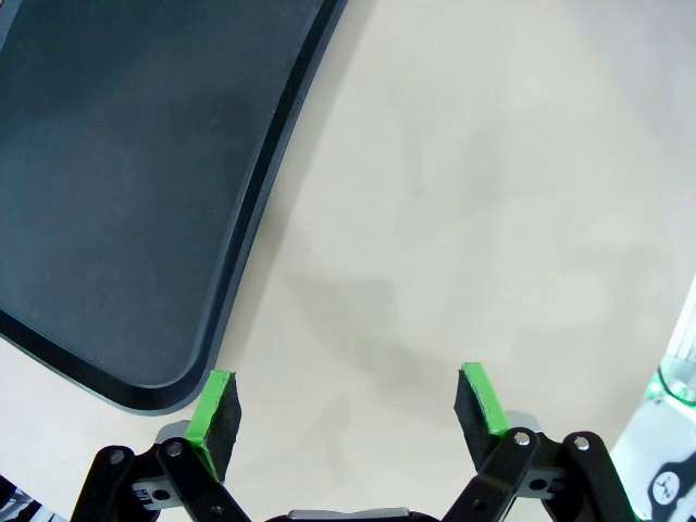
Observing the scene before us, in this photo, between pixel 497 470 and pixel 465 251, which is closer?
pixel 497 470

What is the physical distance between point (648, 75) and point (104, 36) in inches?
14.01

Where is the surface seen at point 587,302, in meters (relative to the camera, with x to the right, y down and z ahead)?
(0.152, 0.022, 0.217)

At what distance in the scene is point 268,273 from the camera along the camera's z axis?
21.2cm

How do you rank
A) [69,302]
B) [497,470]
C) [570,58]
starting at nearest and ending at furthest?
[497,470]
[570,58]
[69,302]

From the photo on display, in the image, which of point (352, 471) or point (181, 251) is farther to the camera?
point (352, 471)

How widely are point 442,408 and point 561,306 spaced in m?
0.10

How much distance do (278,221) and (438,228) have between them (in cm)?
8.6

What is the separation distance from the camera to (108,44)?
183 mm

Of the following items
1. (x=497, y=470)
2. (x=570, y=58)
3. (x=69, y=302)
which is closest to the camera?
(x=497, y=470)

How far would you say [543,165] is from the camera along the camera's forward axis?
7.92 inches

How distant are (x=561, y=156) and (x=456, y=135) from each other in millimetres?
66

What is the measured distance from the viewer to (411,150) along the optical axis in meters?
0.20

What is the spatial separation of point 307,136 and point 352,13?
76mm

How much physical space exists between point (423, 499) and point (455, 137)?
0.24 meters

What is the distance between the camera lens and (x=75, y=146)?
195mm

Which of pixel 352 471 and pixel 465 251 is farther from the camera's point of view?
pixel 352 471

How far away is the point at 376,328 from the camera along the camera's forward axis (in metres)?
0.22

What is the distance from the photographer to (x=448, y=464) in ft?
0.78

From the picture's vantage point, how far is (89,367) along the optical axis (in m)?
0.22

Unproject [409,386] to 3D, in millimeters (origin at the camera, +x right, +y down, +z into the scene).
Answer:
(37, 71, 225)

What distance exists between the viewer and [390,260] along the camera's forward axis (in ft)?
0.69

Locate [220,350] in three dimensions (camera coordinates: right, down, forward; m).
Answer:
(-0.075, 0.049, 0.220)
